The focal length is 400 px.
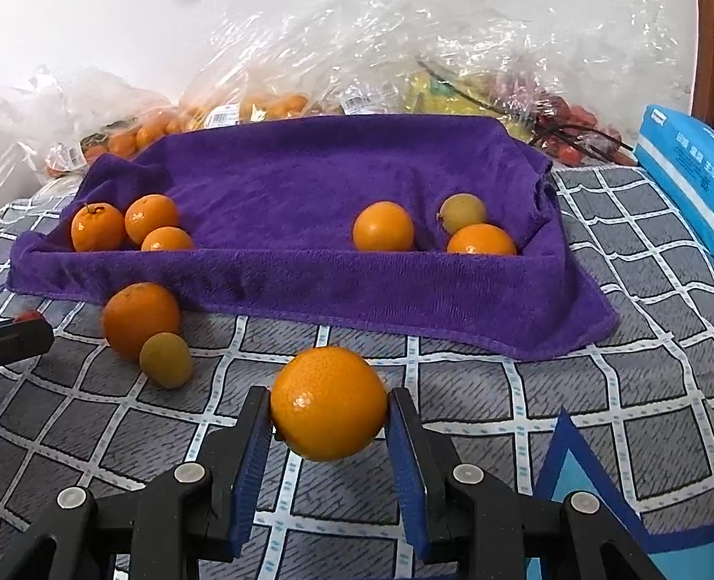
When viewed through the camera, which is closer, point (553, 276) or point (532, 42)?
point (553, 276)

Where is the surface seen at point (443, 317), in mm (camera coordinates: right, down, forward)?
(38, 12, 171)

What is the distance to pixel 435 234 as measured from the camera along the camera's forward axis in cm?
22.7

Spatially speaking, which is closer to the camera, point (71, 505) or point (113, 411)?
point (71, 505)

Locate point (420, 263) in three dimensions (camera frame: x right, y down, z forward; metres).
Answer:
(0.027, -0.011, 0.166)

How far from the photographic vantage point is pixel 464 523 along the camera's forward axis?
6.4 centimetres

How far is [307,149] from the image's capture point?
33.7cm

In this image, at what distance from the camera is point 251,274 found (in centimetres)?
18.1

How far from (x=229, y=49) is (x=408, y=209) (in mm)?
316

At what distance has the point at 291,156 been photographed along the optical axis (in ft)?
1.114

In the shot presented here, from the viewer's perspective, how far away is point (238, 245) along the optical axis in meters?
0.242

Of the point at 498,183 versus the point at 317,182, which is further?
the point at 317,182

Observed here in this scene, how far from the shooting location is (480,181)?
0.265 metres

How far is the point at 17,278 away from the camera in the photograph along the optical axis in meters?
0.216

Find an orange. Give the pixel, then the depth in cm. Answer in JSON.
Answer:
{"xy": [328, 402], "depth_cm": 9.9}

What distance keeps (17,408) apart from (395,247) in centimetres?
22.6

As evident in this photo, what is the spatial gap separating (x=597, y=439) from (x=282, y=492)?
0.120m

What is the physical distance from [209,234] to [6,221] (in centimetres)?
35.2
